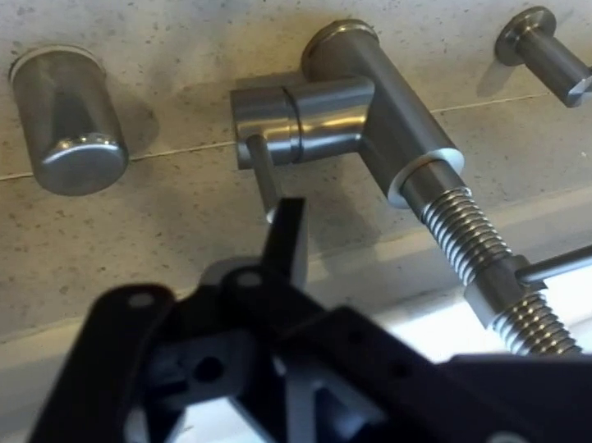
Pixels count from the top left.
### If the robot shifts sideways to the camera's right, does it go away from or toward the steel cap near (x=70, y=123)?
Away from

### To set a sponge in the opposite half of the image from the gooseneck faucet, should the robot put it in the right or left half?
Left

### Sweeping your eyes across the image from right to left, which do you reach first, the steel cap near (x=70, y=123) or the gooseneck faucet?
The gooseneck faucet

